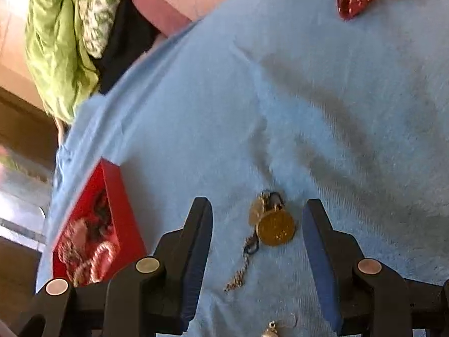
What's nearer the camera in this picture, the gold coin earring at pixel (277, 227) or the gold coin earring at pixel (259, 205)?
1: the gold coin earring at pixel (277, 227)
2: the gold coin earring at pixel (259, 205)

1

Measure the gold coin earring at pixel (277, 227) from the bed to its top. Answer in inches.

0.7 inches.

